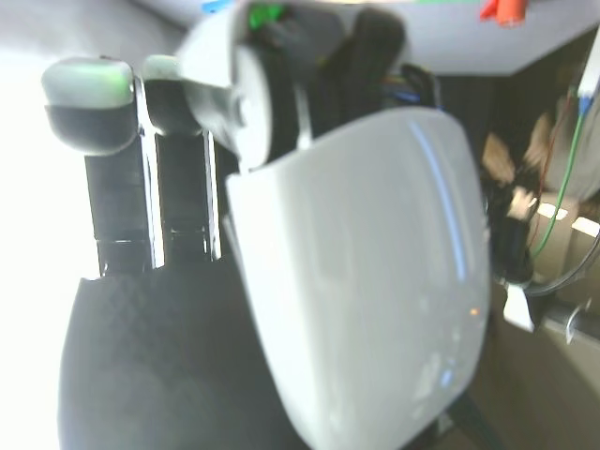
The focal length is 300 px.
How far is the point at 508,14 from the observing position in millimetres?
325
